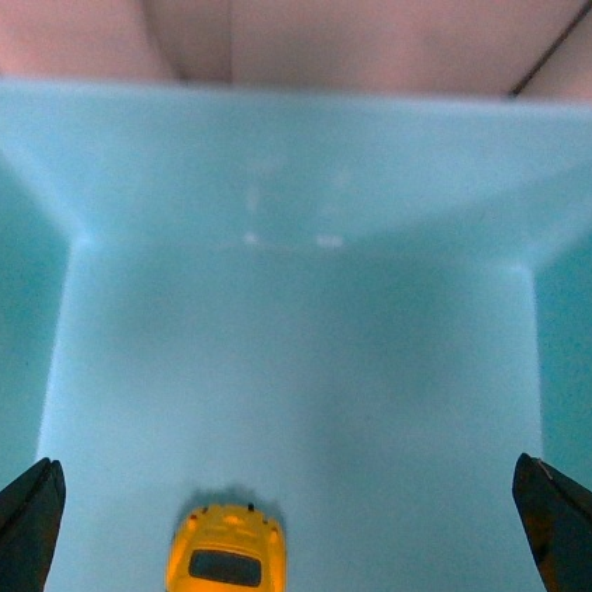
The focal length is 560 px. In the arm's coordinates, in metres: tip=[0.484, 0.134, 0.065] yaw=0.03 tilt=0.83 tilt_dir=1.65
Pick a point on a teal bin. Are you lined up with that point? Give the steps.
Teal bin: at (312, 307)
Spot straight below the gripper: (262, 494)
Error right in the image ≈ 0.021 m
Error up in the image ≈ 0.080 m
Image right, in the arm's axes = (cos(yaw), sin(yaw)) = (cos(0.03), sin(0.03)) = (1.000, 0.030)
Image up, in the arm's axes = (-sin(yaw), cos(yaw)) = (-0.030, 1.000)
Move = error right × image right + error up × image up = 0.021 × (1.000, 0.030) + 0.080 × (-0.030, 1.000) = (0.019, 0.081) m
New position = tip + move = (0.484, 0.134) + (0.019, 0.081) = (0.503, 0.215) m
Distance to move = √(0.019² + 0.081²) = 0.083 m
Lined up (within 0.02 m)? 0.083 ≥ 0.02, so no
